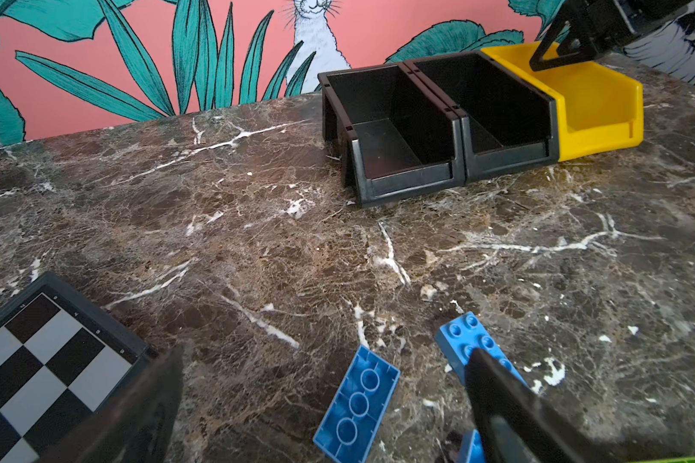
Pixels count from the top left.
(1) Would you be wrong to say the checkerboard seen at (24, 380) is in neither the centre nor the right of the picture?
Solution: no
(2) After mirroring the image horizontally, which of the two has the smaller x coordinate, the blue brick seen at (462, 335) or the blue lego seen at (344, 436)?
Solution: the blue brick
(3) If a pointer landed on the blue brick seen at (462, 335) when it was meant for the blue lego seen at (344, 436), which direction would correct it, left or right?
Solution: left
